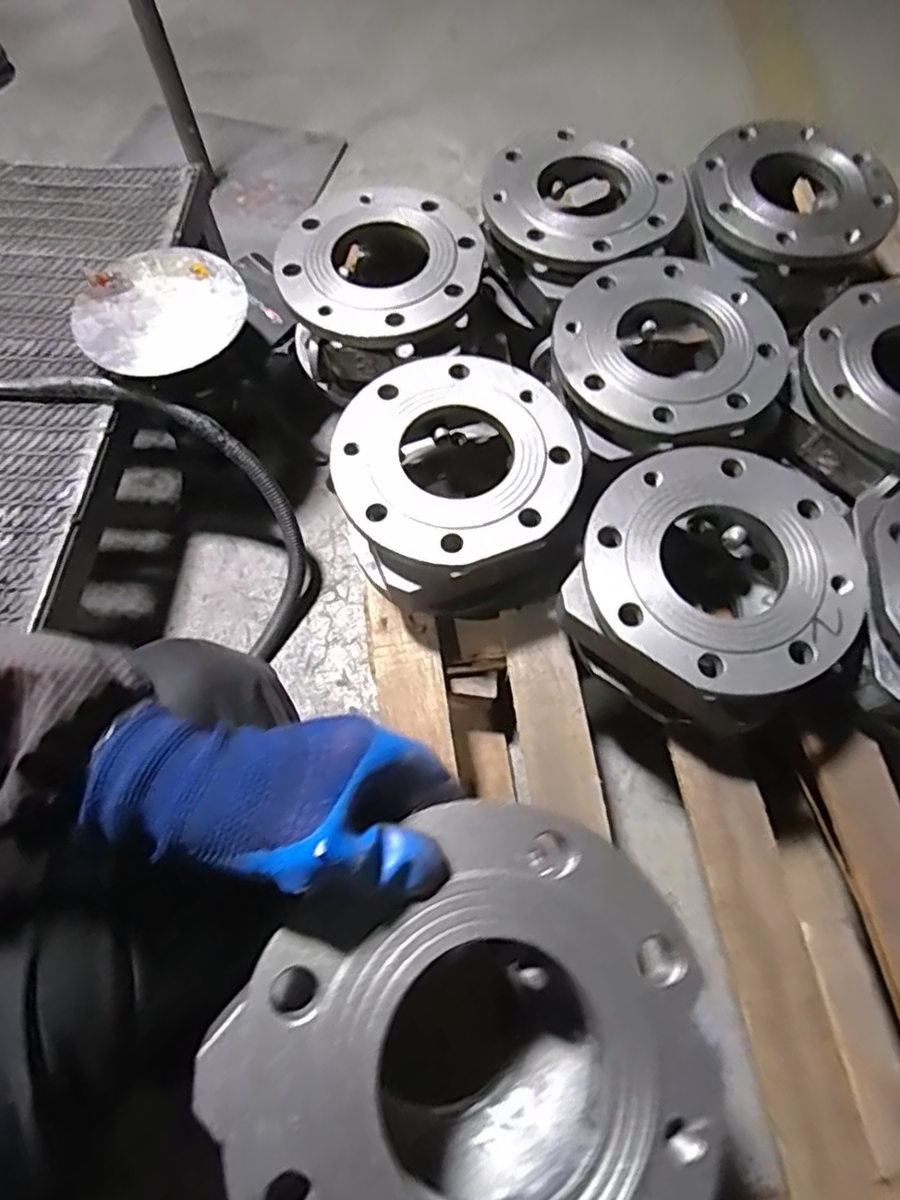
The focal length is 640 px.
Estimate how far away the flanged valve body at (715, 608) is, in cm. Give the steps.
Edges: (597, 502), (852, 649)
True span ≈ 25.5 cm
Span in pixels = √((852 - 597)² + (649 - 502)²) = 294 px
Depth = focal length × true span / span in pixels = 640 × 25.5 / 294 = 55.5 cm
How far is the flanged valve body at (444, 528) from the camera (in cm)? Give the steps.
Edges: (456, 354), (456, 613)
True span ≈ 24.3 cm
Span in pixels = 613 - 354 = 259 px
Depth = focal length × true span / span in pixels = 640 × 24.3 / 259 = 60.0 cm
